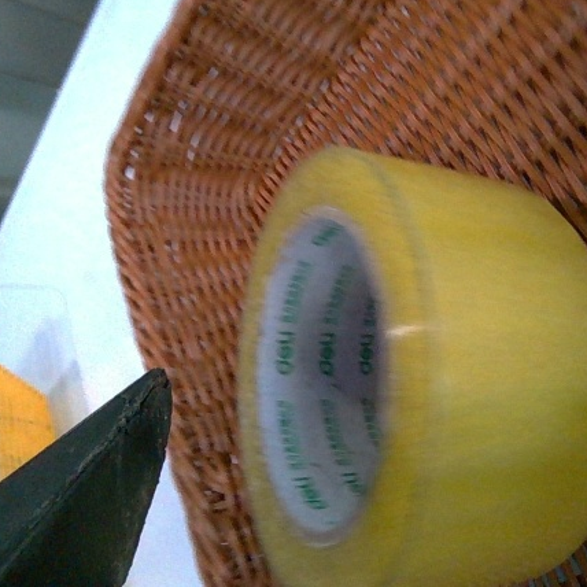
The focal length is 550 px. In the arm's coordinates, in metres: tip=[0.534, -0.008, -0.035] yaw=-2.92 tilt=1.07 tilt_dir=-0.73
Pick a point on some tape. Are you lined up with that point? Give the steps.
Tape: at (435, 369)
Where the gripper would land if lowered vertically: (395, 386)
Error right in the image: about 0.010 m
Error up in the image: about 0.003 m
Image right, in the arm's axes = (cos(yaw), sin(yaw)) = (cos(-2.92), sin(-2.92)) = (-0.976, -0.220)
Image up, in the arm's axes = (-sin(yaw), cos(yaw)) = (0.220, -0.976)
Move = error right * image right + error up * image up = 0.010 * (-0.976, -0.220) + 0.003 * (0.220, -0.976) = (-0.009, -0.005) m
Target = tip + move = (0.534, -0.008) + (-0.009, -0.005) = (0.525, -0.013) m
Length of the move = sqrt((-0.009)^2 + (-0.005)^2) = 0.010 m
Lined up (within 0.02 m)? 0.010 < 0.02, so yes
